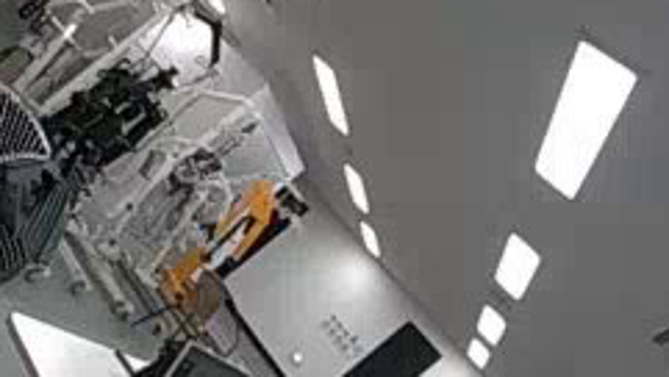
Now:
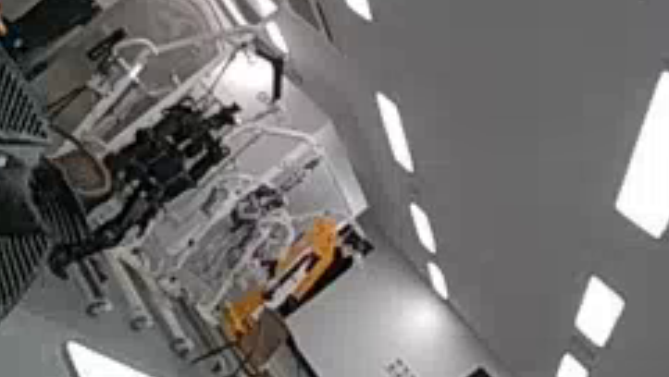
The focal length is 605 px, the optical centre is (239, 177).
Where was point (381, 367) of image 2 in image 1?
[316, 323]
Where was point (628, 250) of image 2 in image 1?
[544, 210]
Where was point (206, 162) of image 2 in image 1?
[145, 125]
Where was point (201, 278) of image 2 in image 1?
[141, 242]
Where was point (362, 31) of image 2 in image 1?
out of view
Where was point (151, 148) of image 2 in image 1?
[87, 111]
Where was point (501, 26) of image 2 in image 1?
out of view
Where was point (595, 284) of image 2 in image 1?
[514, 241]
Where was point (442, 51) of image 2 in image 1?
[378, 16]
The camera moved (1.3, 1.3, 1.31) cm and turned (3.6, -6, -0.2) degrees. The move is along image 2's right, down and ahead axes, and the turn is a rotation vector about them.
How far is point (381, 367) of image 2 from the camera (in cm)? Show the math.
Match in image 1: (316, 323)
Lens distortion: small
Without the rotation = (316, 323) rotated by (-3.6, 6, 0.2) degrees = (383, 368)
Shift in x = 383 - 381 = 2 px, too small to triangulate
Depth ~ 778.7 cm
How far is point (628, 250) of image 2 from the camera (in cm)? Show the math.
Match in image 1: (544, 210)
Lens distortion: small
Without the rotation = (544, 210) rotated by (-3.6, 6, 0.2) degrees = (630, 253)
Shift in y = 253 - 250 = 3 px, too small to triangulate
Depth ~ 365.2 cm
